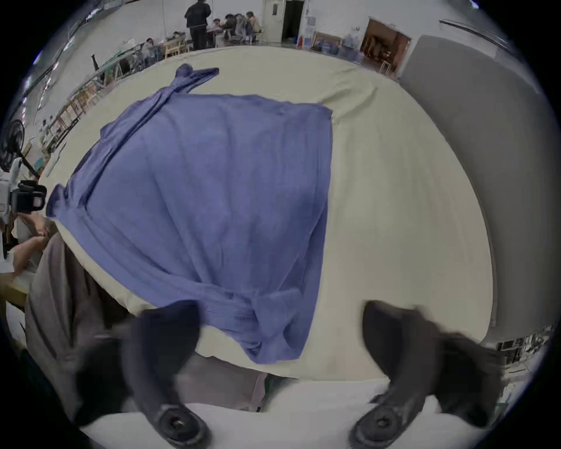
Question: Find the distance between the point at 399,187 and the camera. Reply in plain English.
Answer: The z-distance from the camera to the point at 399,187 is 8.3 inches.

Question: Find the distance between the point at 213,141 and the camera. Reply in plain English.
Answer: The z-distance from the camera to the point at 213,141 is 8.5 inches.

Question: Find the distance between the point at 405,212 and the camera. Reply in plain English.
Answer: The z-distance from the camera to the point at 405,212 is 7.6 inches.

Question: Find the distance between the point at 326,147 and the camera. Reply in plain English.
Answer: The z-distance from the camera to the point at 326,147 is 9.0 inches.

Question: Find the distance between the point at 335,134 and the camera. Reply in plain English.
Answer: The z-distance from the camera to the point at 335,134 is 9.6 inches.

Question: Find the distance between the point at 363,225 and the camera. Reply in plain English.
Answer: The z-distance from the camera to the point at 363,225 is 7.2 inches.

